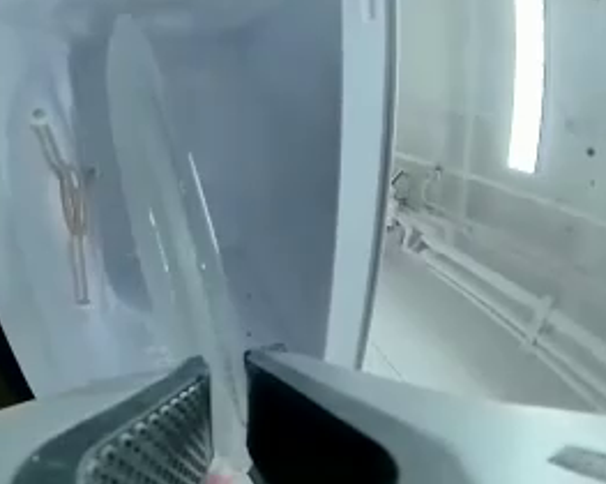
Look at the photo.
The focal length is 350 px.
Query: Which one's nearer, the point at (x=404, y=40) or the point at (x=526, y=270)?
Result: the point at (x=526, y=270)
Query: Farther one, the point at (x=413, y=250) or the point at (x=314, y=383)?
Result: the point at (x=413, y=250)
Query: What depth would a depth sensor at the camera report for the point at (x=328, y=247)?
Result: 0.7 feet
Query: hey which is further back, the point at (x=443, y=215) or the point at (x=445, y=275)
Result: the point at (x=443, y=215)
